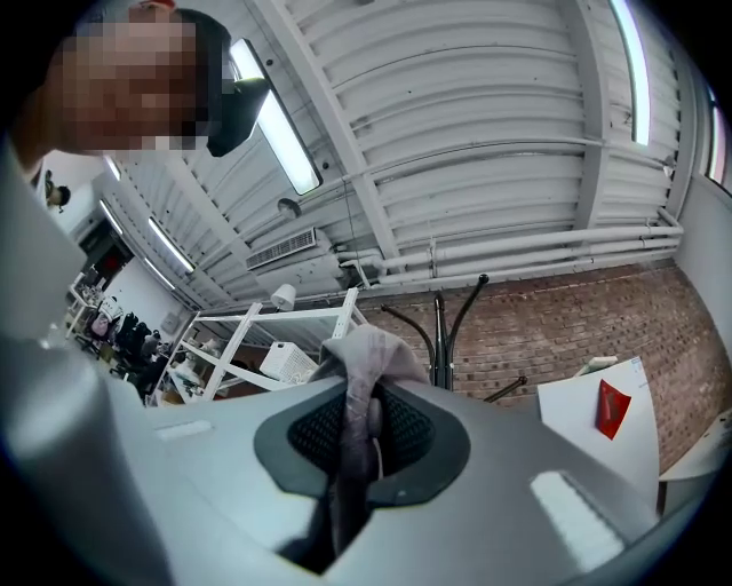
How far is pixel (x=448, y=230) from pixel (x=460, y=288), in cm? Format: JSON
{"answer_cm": 54.9}
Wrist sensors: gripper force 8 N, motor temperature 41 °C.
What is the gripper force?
The gripper force is 8 N.
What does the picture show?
A wide-angle view looks up past a grey surface with a dark-rimmed opening and fabric in it, with a person in a cap at the left, white shelving, a black stand and a brick wall behind.
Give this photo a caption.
A fisheye view of a workshop with a white ribbed ceiling and a brick wall.
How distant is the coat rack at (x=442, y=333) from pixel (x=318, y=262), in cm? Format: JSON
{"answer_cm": 145.0}
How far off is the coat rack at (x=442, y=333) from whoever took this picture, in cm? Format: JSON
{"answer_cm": 41.1}
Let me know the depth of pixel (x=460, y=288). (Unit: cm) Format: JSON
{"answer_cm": 145.1}
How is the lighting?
The room is lit by bright tube lights on the ceiling.
